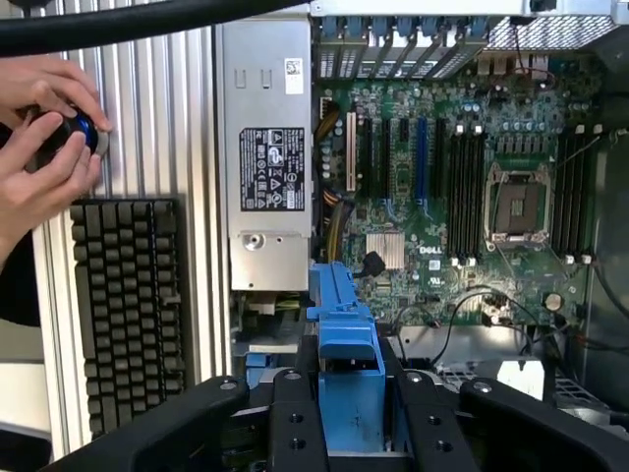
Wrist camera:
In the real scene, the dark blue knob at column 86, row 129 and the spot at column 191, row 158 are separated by 11.7 cm, point to point.
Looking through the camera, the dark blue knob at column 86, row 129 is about 43.5 cm away.
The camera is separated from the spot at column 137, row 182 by 47.0 cm.
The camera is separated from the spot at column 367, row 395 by 11.6 cm.
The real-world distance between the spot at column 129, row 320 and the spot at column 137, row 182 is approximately 16.6 cm.
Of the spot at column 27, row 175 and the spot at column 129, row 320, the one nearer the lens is the spot at column 27, row 175.
